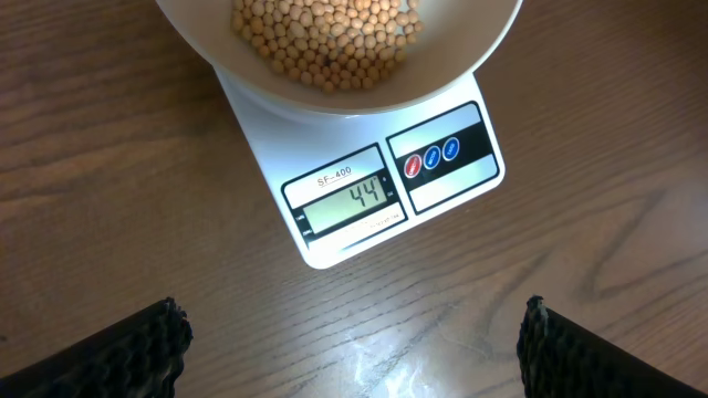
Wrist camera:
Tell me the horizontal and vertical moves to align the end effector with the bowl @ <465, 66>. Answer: 4.8 cm to the right, then 5.5 cm up
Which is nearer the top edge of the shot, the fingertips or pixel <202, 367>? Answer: the fingertips
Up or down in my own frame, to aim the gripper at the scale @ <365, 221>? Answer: down
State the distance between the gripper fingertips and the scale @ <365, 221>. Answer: 14.1 cm
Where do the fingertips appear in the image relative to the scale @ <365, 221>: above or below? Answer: below
